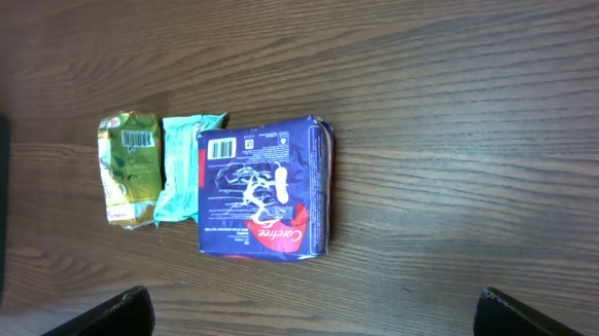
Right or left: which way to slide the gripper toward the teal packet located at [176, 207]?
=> That's left.
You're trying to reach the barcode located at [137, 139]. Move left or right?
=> For the barcode located at [137, 139], it's left.
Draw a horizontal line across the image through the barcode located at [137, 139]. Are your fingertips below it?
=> Yes.
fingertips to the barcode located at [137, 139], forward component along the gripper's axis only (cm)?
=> It's 26.3 cm.
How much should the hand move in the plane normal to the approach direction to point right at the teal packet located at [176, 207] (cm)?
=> Move the gripper 14.9 cm to the left and 10.2 cm down.
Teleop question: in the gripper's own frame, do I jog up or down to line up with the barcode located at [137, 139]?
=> For pointing at the barcode located at [137, 139], the required vertical shift in gripper coordinates is down.
